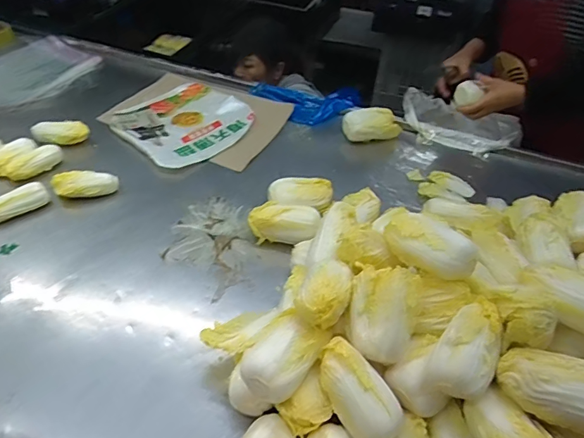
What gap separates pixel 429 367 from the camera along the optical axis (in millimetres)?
549

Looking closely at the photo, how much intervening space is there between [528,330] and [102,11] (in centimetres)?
162.6

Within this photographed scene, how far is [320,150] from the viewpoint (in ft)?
3.626

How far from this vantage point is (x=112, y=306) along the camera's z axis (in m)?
0.733

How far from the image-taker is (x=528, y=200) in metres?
0.919

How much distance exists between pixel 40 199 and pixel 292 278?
546 mm

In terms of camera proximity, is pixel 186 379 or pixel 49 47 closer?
pixel 186 379

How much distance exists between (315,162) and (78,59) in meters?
0.822

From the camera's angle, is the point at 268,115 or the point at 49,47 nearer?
the point at 268,115

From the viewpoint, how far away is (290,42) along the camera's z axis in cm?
150.9

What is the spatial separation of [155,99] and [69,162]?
313mm

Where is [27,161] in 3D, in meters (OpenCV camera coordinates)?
(-0.570, -0.125, 0.952)

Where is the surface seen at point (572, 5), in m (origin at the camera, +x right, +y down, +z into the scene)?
(0.660, -0.503, 1.041)

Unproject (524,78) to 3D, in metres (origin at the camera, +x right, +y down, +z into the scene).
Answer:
(0.609, -0.368, 1.154)

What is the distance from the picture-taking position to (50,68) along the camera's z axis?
51.53 inches

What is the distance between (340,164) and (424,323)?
22.02 inches

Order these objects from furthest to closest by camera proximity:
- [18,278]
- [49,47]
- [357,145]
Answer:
[49,47] > [357,145] > [18,278]

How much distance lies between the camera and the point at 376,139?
1125 mm

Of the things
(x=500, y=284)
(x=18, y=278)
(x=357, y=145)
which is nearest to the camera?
(x=500, y=284)

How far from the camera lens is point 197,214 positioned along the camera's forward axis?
89.8 centimetres

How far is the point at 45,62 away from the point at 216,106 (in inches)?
22.64

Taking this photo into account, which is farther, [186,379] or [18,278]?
[18,278]

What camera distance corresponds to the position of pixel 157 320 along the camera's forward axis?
2.364 ft
